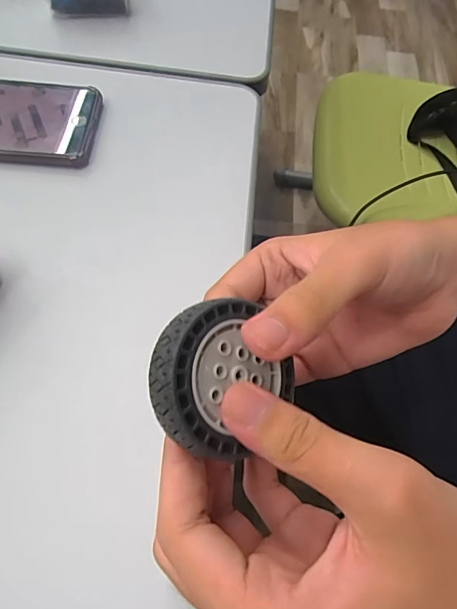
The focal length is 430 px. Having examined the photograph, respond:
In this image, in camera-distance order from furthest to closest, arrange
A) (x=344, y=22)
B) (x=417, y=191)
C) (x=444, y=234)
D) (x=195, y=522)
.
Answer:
(x=344, y=22) → (x=417, y=191) → (x=444, y=234) → (x=195, y=522)

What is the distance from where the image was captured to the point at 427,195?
2.147ft

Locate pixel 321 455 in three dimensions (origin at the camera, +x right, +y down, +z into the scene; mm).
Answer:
(32, 51, 149)

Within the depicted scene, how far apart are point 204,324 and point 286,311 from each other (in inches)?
1.28

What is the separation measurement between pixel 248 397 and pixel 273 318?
0.031m

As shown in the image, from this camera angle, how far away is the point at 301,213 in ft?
3.478

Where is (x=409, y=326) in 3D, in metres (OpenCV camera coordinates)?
(0.095, 0.011, 0.221)

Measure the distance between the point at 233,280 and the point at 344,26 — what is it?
153.6cm

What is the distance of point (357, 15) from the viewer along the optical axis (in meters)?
1.388

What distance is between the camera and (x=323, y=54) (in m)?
1.320

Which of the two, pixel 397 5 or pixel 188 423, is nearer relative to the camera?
pixel 188 423

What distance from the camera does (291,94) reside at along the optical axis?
126.7cm

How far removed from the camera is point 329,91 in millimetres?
782

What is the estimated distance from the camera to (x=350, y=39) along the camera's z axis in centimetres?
135.2

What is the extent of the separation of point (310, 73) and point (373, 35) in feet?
1.009

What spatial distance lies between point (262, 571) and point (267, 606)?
12 mm

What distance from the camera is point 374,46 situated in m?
1.333

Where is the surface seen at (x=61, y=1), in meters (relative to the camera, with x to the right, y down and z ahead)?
(-0.153, -0.278, 0.374)

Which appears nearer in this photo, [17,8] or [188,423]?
[188,423]

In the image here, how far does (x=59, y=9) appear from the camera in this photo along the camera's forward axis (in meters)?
0.378

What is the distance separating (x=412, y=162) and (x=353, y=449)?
69.9 centimetres

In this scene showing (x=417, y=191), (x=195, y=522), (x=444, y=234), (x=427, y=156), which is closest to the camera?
(x=195, y=522)

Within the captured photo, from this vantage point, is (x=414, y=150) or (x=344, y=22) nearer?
(x=414, y=150)
